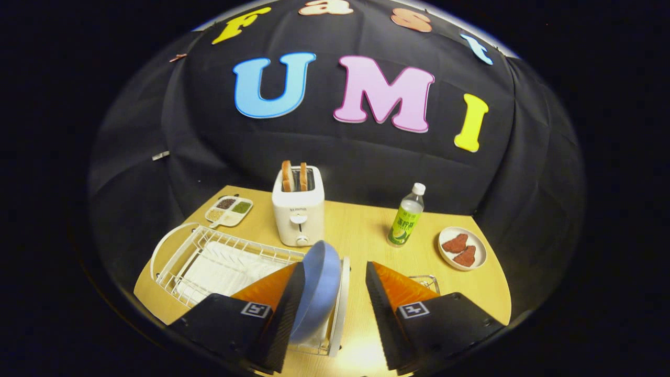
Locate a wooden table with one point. (361, 225)
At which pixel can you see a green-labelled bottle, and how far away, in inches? (406, 217), 15.2 inches
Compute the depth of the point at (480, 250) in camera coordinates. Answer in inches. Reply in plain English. Maybe 15.5 inches.
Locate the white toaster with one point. (298, 209)
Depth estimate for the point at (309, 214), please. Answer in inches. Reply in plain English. Depth: 14.2 inches.
